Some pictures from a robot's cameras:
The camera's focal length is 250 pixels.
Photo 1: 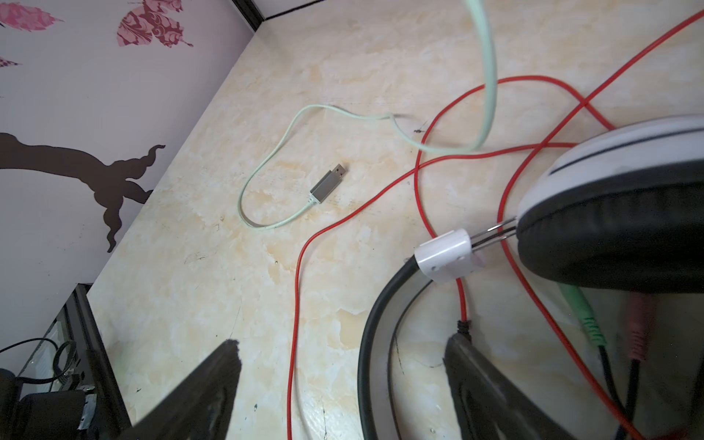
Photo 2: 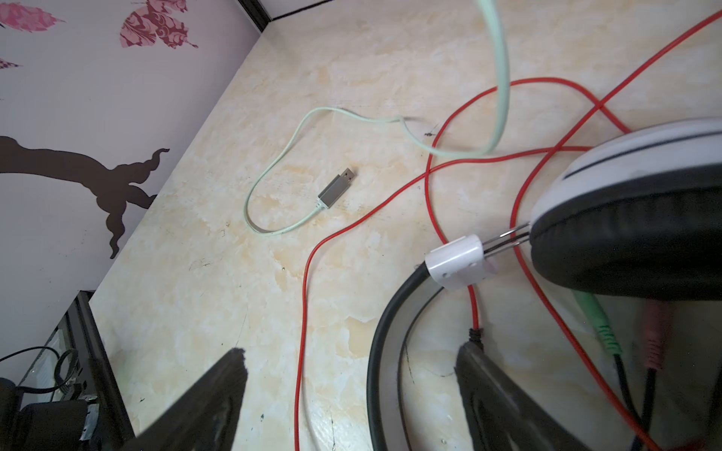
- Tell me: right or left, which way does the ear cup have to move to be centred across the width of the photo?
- Left.
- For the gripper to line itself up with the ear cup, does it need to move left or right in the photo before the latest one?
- Right.
